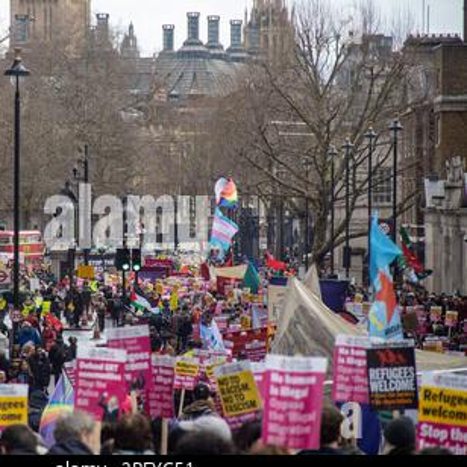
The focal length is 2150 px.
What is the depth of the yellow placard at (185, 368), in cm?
2123.4
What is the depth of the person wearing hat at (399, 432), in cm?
1189.1
